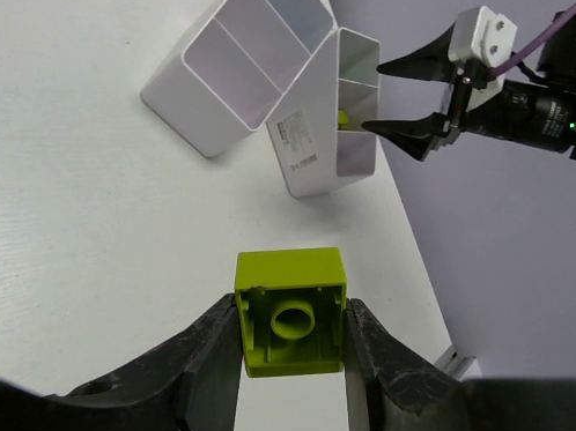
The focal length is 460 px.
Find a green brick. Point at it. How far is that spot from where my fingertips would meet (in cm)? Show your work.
Where the fingertips would meet: pixel (294, 307), depth ≈ 14.9 cm
Green brick: pixel (289, 291), depth ≈ 13.8 cm
Forward = object depth - fingertip depth = 13.8 - 14.9 = -1.1 cm
Right of the fingertips ≈ -0.1 cm
Down from the fingertips ≈ -0.6 cm
Total distance = √(forward² + right² + down²) = √((-1.1)² + (-0.1)² + (-0.6)²) = 1.3 cm
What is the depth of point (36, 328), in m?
0.310
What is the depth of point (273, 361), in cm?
14.4
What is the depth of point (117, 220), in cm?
37.7
